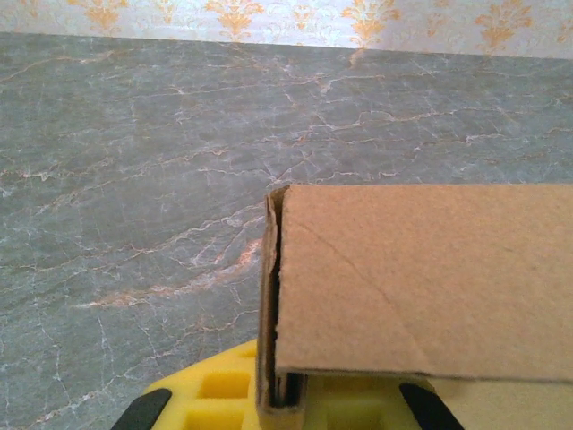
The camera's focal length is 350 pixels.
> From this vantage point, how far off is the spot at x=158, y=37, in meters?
0.389 m, roughly.
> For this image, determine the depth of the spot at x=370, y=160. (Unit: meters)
I'd say 0.278 m.
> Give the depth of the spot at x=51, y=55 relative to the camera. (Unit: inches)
The camera is 14.2 in from the spot at x=51, y=55.
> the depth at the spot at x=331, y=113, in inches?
The spot at x=331, y=113 sits about 12.4 in away.
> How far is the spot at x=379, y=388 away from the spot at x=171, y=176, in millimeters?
227 mm or so.
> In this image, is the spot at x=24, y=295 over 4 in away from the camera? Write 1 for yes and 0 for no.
1
